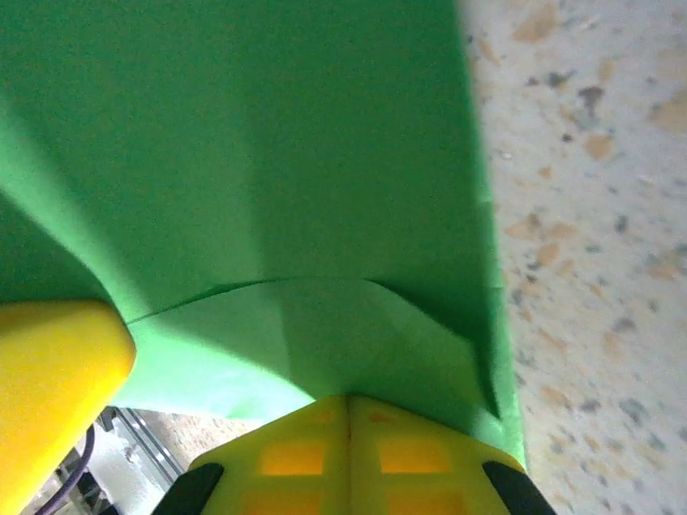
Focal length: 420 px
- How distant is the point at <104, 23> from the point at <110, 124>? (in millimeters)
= 15
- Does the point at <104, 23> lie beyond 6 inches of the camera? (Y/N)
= N
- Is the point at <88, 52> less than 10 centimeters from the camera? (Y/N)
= Y
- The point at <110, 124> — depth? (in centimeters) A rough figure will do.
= 7
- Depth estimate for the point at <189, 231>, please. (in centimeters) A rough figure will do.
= 7
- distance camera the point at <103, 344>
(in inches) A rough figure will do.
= 3
